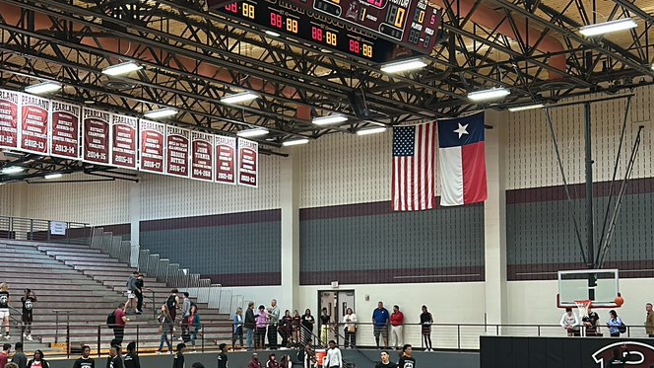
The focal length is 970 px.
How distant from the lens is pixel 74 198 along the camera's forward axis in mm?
47056

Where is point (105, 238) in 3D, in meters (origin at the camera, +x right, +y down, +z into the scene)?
(-10.14, 2.48, 43.74)

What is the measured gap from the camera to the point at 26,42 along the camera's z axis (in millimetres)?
24269

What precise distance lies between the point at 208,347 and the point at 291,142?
8.22m

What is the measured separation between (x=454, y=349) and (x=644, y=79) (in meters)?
11.0

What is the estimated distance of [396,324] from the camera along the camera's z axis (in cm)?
3557

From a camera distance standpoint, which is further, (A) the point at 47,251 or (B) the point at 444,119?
(A) the point at 47,251

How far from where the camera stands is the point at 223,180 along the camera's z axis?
27.7m

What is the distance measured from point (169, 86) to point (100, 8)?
7330 mm

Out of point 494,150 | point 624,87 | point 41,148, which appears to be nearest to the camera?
point 41,148

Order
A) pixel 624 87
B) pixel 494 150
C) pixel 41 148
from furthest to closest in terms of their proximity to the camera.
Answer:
1. pixel 494 150
2. pixel 624 87
3. pixel 41 148

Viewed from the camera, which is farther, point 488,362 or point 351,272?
point 351,272

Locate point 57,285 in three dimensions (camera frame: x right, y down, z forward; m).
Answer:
(-10.22, 3.84, 36.00)

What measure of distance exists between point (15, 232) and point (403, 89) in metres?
23.8

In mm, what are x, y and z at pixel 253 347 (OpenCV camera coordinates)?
(-2551, 5689, 33318)

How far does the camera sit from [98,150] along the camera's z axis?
2450 centimetres

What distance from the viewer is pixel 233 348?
108 feet

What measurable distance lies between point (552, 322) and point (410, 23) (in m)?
19.4

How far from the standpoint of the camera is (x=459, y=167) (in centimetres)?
2941

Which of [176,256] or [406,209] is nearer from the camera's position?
[406,209]

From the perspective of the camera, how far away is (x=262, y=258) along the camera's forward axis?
1590 inches

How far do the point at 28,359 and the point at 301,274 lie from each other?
1801 centimetres

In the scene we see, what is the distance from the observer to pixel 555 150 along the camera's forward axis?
33.3 metres
